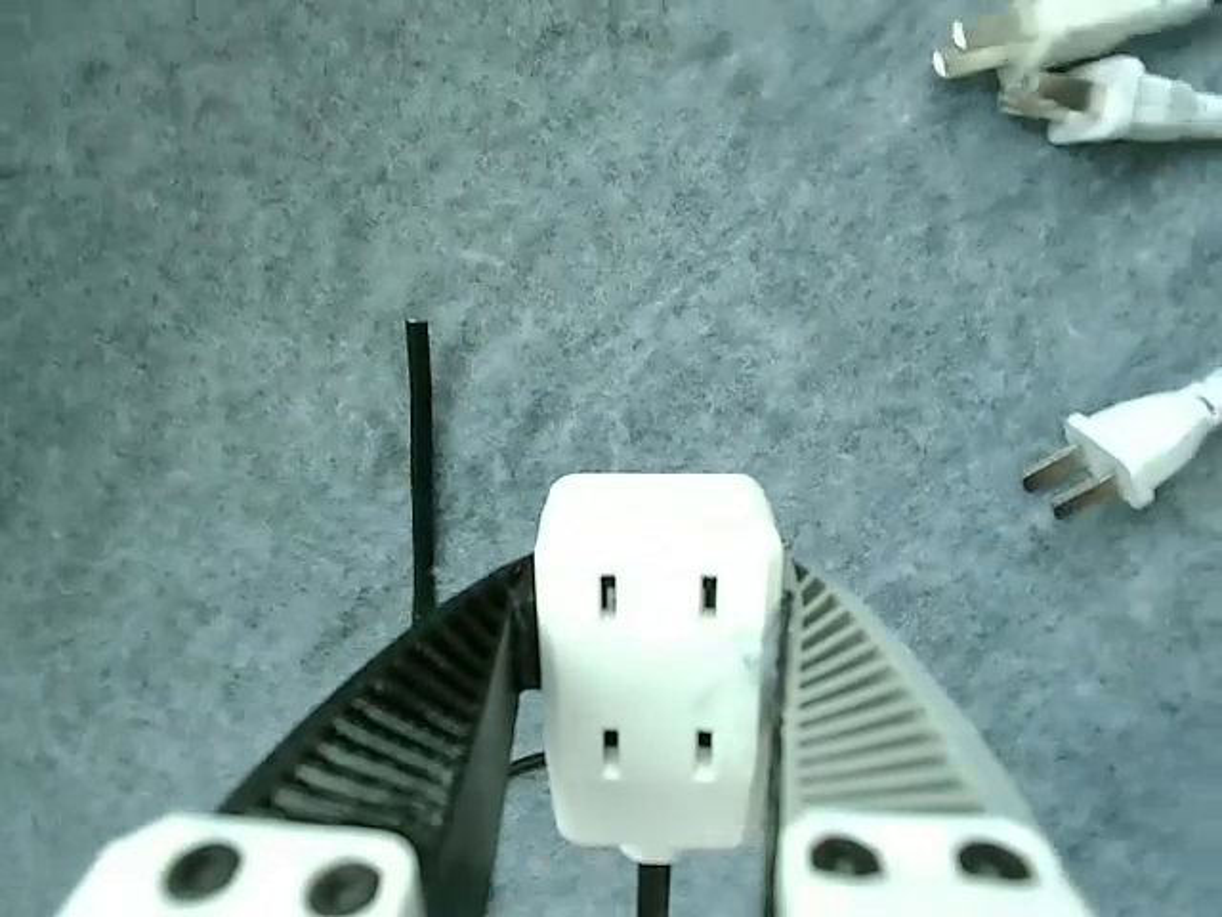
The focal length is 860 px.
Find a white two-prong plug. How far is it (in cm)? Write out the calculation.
Pixel: (1135, 444)
Edge pixels: (1115, 405), (1147, 506)
Size in the image = √((1147 - 1115)² + (506 - 405)²) = 106 px
Physical size ≈ 2.4 cm
Distance = focal length × physical size / size in the image = 860 × 2.4 / 106 = 19.5 cm
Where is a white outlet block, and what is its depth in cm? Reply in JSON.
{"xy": [659, 568], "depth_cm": 11.5}
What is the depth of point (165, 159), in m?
0.212
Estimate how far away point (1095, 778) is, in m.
0.217
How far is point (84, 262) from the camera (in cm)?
21.9
